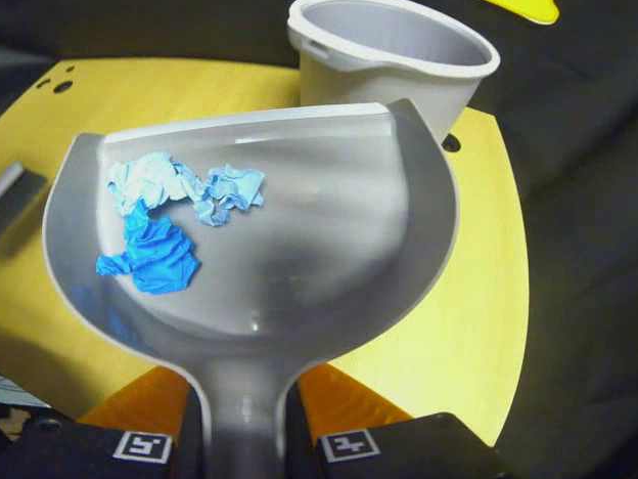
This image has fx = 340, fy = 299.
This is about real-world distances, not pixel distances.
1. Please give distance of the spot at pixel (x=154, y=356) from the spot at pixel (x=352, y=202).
Roughly 13.0cm in a straight line.
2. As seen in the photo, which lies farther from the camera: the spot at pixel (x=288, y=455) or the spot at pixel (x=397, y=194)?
Looks like the spot at pixel (x=397, y=194).
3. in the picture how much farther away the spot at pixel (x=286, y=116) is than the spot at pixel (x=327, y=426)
I'd say 8.6cm.
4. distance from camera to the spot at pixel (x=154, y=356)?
The spot at pixel (x=154, y=356) sits about 11.5cm away.
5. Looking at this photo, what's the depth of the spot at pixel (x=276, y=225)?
I'd estimate 17.2cm.
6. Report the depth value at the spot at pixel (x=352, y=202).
Maybe 17.7cm.
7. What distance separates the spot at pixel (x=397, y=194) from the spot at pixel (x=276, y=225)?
Around 6.9cm, point to point.
